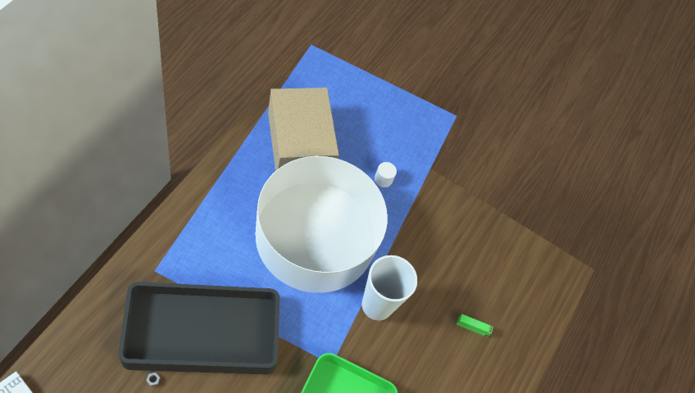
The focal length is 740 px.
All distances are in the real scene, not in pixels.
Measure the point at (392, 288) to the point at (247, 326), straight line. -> roughly 22.2 cm
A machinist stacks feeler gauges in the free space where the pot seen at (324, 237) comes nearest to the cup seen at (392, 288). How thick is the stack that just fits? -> roughly 1.7 cm
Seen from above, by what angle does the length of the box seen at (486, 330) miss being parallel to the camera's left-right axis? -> roughly 20 deg
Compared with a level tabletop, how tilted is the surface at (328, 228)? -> roughly 0 deg
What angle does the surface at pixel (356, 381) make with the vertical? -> roughly 90 deg
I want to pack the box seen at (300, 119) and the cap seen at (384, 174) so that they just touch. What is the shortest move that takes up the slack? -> roughly 7.0 cm
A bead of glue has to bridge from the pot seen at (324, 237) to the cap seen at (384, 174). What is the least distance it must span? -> roughly 4.9 cm
